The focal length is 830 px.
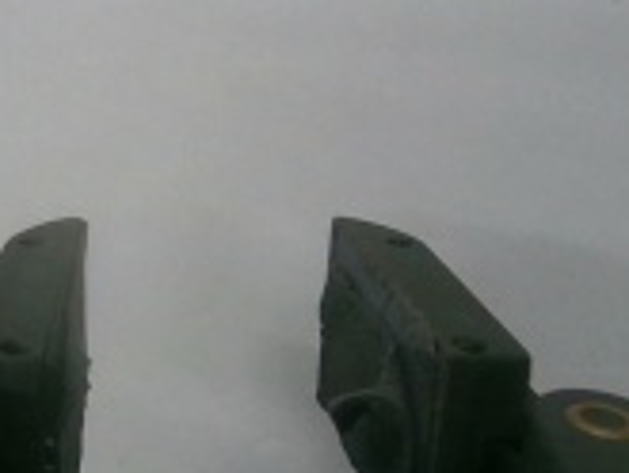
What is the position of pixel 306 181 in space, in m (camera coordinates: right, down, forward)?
(-0.002, -0.009, 0.141)

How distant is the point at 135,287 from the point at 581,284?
67mm

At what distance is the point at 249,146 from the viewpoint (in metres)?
0.15

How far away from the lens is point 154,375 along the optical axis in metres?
0.13

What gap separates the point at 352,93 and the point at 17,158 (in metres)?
0.07

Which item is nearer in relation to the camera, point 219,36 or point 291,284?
point 291,284

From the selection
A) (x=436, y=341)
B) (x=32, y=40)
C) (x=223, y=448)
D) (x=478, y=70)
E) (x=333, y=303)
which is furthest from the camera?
(x=32, y=40)

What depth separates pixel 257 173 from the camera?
14.3 cm

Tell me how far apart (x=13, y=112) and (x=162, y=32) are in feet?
0.11

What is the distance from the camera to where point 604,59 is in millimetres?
141

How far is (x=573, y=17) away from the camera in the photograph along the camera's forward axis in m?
0.14

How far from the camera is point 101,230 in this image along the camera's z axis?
0.473 feet

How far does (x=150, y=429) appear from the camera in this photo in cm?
12.6

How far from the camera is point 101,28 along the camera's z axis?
16.7 centimetres

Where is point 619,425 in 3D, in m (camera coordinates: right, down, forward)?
(0.024, 0.015, 0.075)

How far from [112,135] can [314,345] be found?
0.189ft

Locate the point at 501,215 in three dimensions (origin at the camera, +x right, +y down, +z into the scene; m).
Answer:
(0.027, -0.003, 0.132)

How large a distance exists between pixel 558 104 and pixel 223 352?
64 mm

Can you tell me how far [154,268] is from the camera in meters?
0.14

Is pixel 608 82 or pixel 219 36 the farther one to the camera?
pixel 219 36

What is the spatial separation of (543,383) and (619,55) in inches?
2.13

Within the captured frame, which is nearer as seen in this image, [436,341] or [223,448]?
[436,341]

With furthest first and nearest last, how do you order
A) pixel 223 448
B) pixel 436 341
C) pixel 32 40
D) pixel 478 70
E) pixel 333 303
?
pixel 32 40
pixel 478 70
pixel 223 448
pixel 333 303
pixel 436 341
